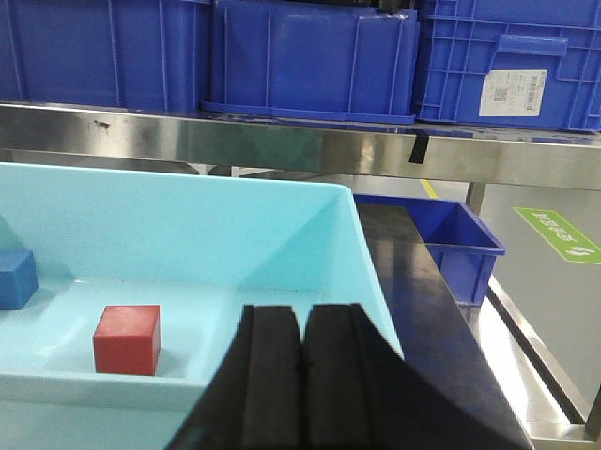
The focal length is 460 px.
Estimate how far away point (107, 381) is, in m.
0.176
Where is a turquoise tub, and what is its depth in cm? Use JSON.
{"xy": [217, 234], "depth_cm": 38.8}
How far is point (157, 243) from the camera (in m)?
0.391
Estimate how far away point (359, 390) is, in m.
0.079
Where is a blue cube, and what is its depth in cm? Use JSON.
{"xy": [15, 278], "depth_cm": 34.7}
